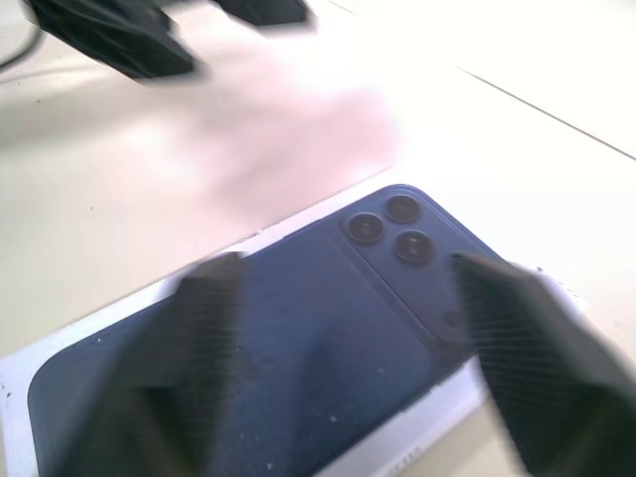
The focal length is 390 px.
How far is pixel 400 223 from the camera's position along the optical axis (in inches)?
6.62

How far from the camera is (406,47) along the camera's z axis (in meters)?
0.336

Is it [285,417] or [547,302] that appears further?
[285,417]

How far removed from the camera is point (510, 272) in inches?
3.20

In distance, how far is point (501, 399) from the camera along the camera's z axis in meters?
0.073

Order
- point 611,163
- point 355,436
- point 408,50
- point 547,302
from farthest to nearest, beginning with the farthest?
point 408,50
point 611,163
point 355,436
point 547,302

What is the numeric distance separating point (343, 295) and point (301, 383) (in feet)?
0.128

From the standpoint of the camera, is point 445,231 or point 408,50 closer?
point 445,231

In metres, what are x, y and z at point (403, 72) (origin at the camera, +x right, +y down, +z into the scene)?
(0.072, -0.131, 0.310)

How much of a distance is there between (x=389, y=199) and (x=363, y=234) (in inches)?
0.95

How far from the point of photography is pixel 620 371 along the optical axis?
6.1 cm

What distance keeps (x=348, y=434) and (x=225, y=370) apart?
0.151 ft

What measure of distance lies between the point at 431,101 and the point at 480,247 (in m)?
0.160

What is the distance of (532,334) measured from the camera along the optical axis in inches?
2.70

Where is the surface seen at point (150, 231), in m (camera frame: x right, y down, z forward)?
(-0.084, -0.003, 0.202)

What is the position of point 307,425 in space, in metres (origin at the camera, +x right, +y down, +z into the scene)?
(-0.002, 0.053, 0.110)

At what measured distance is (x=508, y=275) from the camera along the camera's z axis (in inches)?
3.16

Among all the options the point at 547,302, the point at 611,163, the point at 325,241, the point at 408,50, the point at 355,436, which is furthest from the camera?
the point at 408,50

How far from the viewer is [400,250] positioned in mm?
159

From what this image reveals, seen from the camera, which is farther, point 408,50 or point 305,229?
point 408,50

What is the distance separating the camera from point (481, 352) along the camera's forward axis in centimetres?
8.0

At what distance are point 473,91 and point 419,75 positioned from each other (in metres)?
0.044

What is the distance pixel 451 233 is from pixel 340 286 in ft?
0.181
